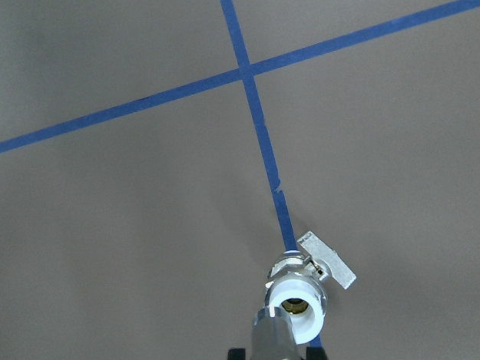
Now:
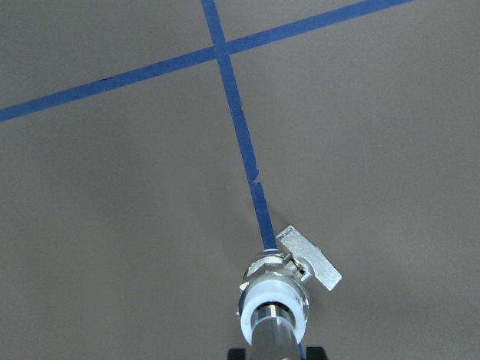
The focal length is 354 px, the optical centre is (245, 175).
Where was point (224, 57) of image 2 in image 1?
[249, 78]
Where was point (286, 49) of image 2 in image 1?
[305, 70]
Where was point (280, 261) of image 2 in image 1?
[301, 262]
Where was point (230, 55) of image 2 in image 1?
[254, 76]
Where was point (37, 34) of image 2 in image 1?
[82, 59]
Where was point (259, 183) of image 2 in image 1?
[281, 191]
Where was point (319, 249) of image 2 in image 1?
[335, 252]
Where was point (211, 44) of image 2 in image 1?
[237, 66]
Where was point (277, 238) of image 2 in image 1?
[298, 242]
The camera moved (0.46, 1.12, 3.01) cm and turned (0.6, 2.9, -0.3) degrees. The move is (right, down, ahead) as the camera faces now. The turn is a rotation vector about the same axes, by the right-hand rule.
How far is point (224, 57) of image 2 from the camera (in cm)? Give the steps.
In image 1: (249, 78)
Lens distortion: small
Without the rotation = (249, 78) rotated by (-0.6, -2.9, 0.3) degrees = (232, 82)
Parallax in y = 82 - 57 = 25 px
Pixels from centre = 82 - 175 = -93 px
Depth = (focal length · move down - pixels from centre · move ahead) / parallax = (354 · 1.12 - (-93) · 3.01) / 25 = (396.48 - (-279.93)) / 25 = 676.41 / 25 = 27.1 cm
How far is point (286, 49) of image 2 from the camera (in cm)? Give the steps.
In image 1: (305, 70)
Lens distortion: small
Without the rotation = (305, 70) rotated by (-0.6, -2.9, 0.3) degrees = (287, 75)
Parallax in y = 75 - 49 = 26 px
Pixels from centre = 75 - 175 = -100 px
Depth = (focal length · move down - pixels from centre · move ahead) / parallax = (354 · 1.12 - (-100) · 3.01) / 26 = (396.48 - (-301)) / 26 = 697.48 / 26 = 26.8 cm
